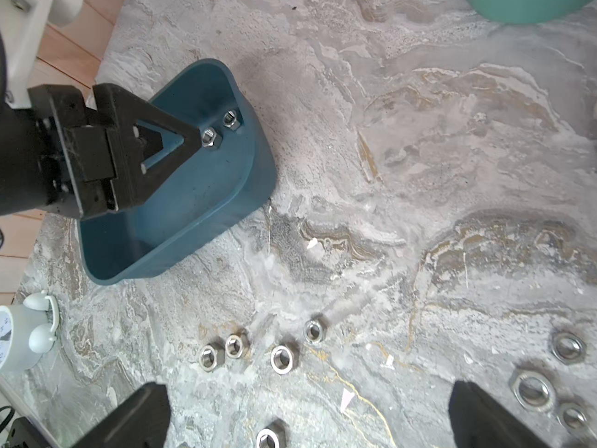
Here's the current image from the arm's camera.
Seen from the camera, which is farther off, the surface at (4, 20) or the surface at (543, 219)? The surface at (543, 219)
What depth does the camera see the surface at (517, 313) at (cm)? 22.5 centimeters
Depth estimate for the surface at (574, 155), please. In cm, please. 22.7 centimeters
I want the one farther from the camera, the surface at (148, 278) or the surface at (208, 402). The surface at (148, 278)
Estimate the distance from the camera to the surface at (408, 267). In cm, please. 26.6 centimeters
